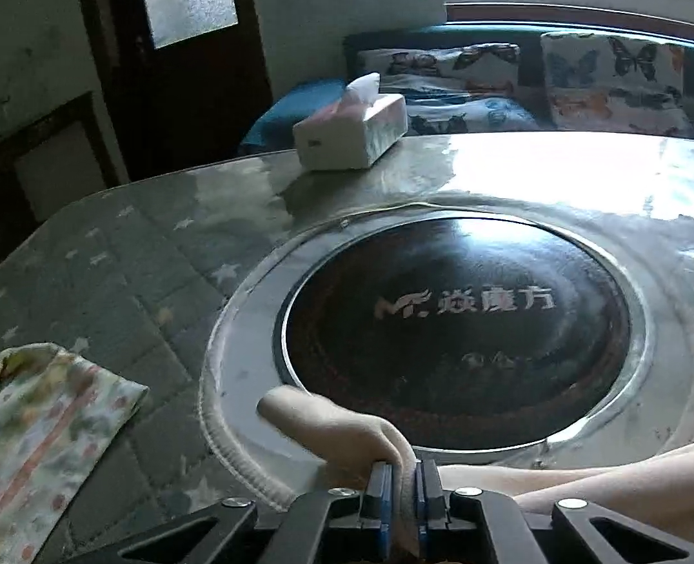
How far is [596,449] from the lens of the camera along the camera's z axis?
7.33 inches

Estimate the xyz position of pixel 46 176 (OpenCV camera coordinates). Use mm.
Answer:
(-1706, -654, 2285)

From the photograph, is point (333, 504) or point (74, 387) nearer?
point (333, 504)

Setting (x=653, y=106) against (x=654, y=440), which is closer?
(x=654, y=440)

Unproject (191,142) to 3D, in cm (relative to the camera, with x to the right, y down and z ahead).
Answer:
(-80.6, -73.2, 231.2)

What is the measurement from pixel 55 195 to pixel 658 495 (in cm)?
290.8

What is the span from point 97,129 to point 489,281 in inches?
96.19

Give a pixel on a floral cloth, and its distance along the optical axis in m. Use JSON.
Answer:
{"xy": [0, 455], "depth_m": 0.235}

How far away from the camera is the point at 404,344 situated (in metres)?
0.272

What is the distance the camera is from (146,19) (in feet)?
6.810

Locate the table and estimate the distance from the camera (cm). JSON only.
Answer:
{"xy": [155, 262], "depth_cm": 41.4}

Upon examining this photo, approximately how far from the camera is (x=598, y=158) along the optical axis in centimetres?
46.4

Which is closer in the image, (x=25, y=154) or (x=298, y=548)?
(x=298, y=548)

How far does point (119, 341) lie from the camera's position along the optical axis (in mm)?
322

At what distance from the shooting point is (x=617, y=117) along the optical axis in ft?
4.952

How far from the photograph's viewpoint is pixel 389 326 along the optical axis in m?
0.286

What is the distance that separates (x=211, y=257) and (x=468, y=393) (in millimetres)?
256

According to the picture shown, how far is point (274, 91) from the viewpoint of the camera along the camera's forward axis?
6.562 feet

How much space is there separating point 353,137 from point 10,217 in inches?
112.76

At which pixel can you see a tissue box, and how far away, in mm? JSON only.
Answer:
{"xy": [351, 127], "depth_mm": 475}

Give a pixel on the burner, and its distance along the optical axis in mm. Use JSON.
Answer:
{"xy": [457, 333], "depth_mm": 271}
